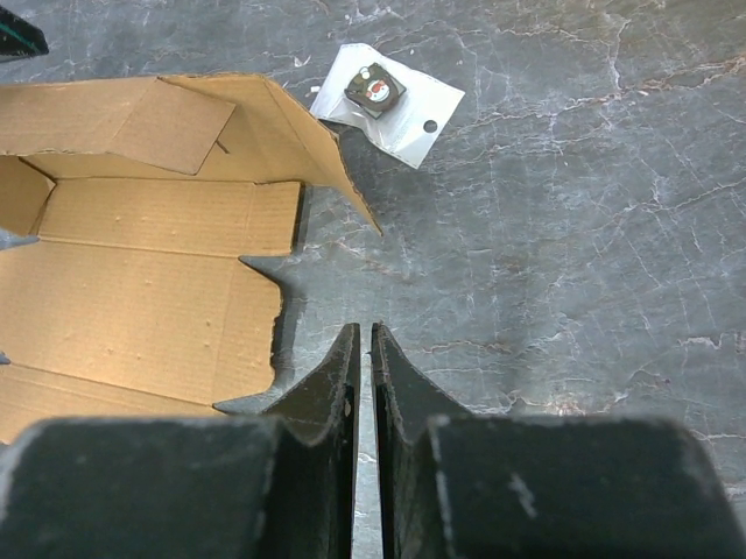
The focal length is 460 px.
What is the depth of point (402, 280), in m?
0.248
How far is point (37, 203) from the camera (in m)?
0.329
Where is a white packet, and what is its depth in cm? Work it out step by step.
Position in the image: (428, 101)
Opposite edges: (368, 138), (404, 65)
Apparent size = √((404 − 368)² + (138 − 65)²) = 81 px
Actual size ≈ 4.8 cm
Depth = focal length × actual size / apparent size = 460 × 4.8 / 81 = 27.3 cm
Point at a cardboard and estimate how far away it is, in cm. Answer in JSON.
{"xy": [146, 181], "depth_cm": 31.3}
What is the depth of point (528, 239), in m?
0.232
